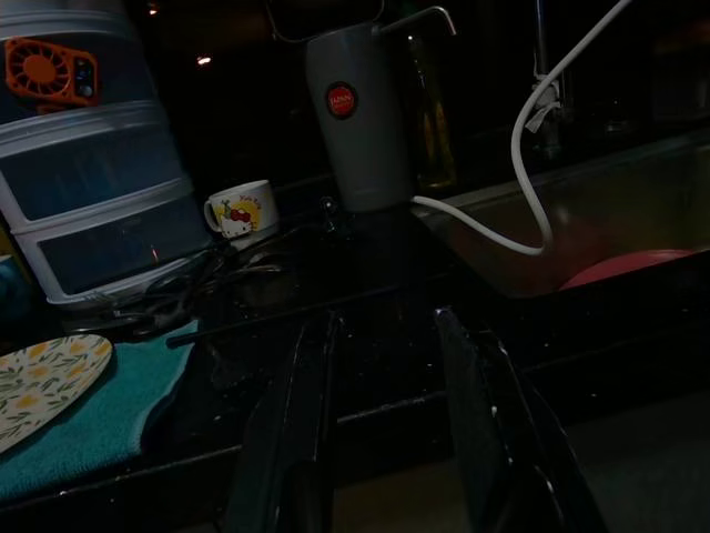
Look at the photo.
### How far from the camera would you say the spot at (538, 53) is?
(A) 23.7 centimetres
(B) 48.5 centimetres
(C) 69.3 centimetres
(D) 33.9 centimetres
(C) 69.3 centimetres

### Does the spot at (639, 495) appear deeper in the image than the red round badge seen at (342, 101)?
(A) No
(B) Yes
(A) No

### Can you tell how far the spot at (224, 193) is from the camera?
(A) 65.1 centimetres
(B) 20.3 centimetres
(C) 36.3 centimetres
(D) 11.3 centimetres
(A) 65.1 centimetres

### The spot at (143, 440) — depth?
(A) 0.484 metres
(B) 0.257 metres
(B) 0.257 metres

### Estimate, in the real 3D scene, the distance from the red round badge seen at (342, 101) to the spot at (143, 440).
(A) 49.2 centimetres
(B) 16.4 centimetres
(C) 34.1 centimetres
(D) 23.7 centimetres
(A) 49.2 centimetres

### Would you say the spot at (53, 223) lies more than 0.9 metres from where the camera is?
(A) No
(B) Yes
(A) No

